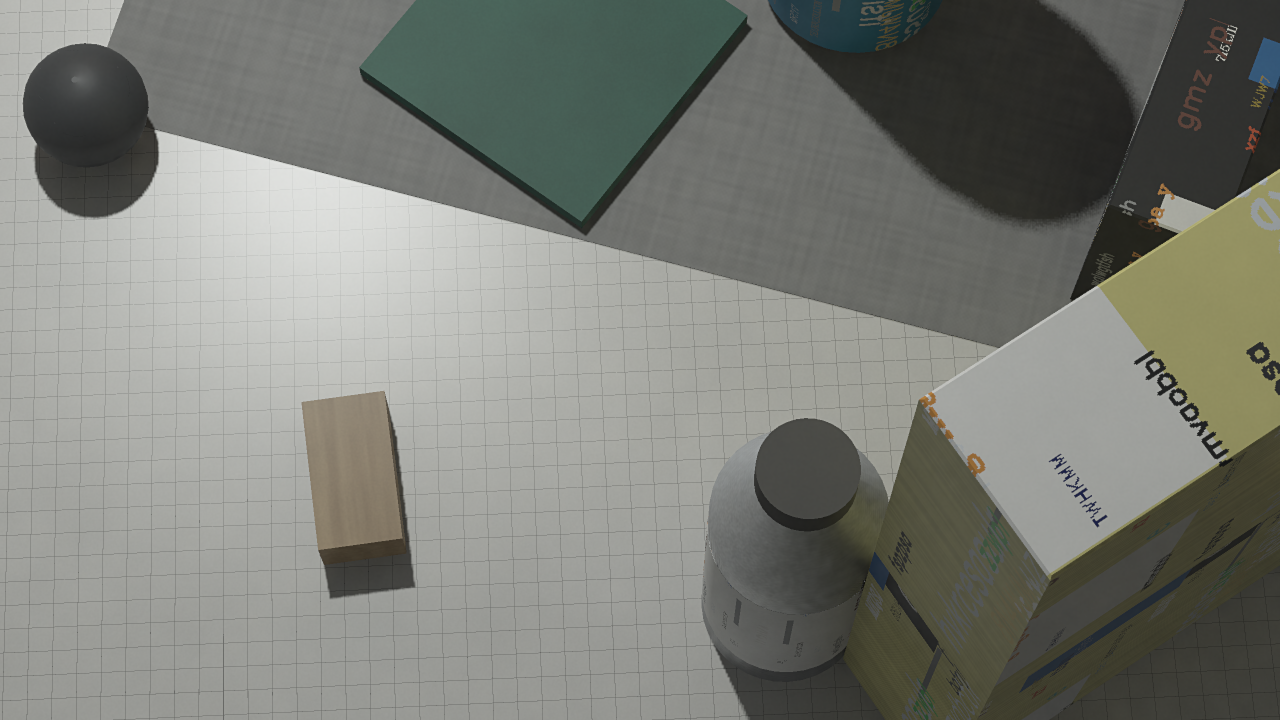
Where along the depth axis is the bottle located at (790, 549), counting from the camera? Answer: 0.853 metres.
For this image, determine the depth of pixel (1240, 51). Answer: 0.950 metres.
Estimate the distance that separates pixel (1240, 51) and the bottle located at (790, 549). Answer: 0.237 metres.
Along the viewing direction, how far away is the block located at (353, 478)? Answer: 0.974 metres.
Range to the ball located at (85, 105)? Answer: 0.994 metres.
